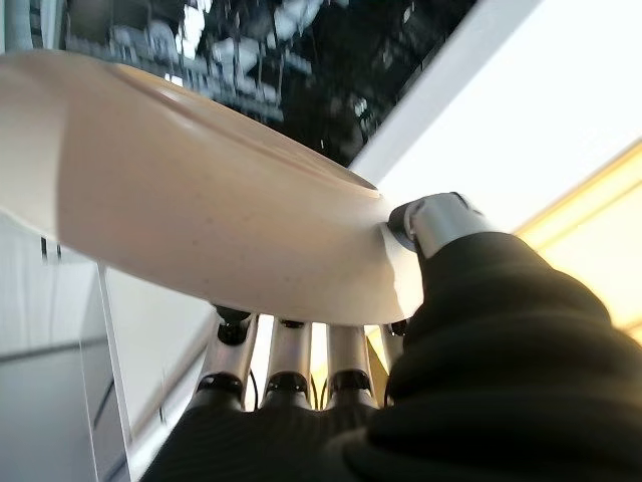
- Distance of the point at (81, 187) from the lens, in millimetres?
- That's 81mm.
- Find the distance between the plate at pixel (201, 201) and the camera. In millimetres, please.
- Depth: 87mm.
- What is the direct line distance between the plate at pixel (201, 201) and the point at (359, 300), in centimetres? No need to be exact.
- Approximately 6cm.
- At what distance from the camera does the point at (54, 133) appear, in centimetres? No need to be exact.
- 8cm from the camera.
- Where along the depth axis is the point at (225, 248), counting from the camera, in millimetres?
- The point at (225, 248) sits about 88mm away.
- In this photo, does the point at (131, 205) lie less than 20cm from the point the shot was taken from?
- Yes.
